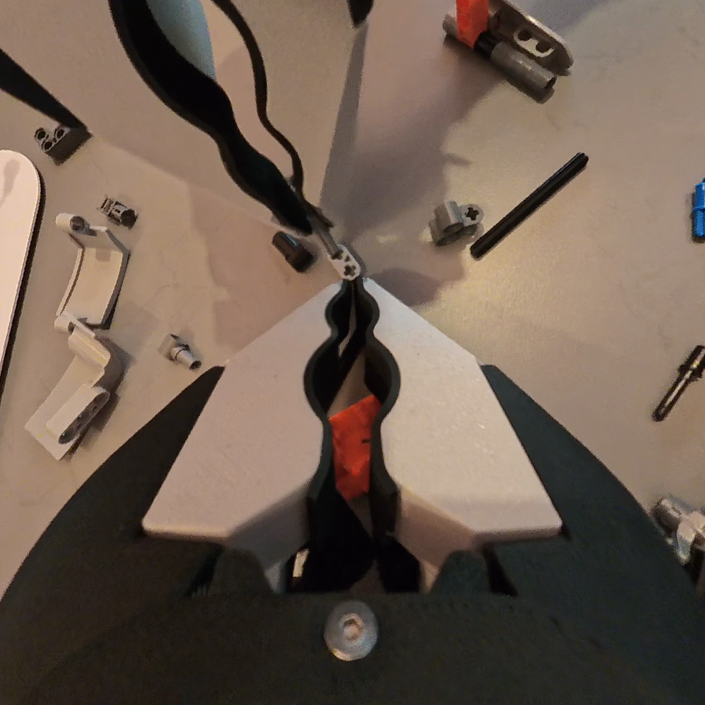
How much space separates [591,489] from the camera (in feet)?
0.229

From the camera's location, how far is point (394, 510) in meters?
0.072

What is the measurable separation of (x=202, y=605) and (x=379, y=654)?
0.070 feet

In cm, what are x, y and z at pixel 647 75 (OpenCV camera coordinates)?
(9.8, -9.2, 13.8)

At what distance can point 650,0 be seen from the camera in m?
0.141

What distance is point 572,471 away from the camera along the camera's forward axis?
7.3cm

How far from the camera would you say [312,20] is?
7.3 centimetres

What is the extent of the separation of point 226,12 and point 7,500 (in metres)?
0.197

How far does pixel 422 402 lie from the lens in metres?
0.086

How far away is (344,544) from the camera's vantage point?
14.1cm

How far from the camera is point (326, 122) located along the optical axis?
92 mm

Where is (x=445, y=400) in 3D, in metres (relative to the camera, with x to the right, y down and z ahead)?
(0.019, 0.009, 0.087)

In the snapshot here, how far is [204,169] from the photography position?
0.325 ft

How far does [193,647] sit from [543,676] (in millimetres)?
38

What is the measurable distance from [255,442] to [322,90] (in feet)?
0.231

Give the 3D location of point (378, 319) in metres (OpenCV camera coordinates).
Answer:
(0.007, -0.009, 0.111)
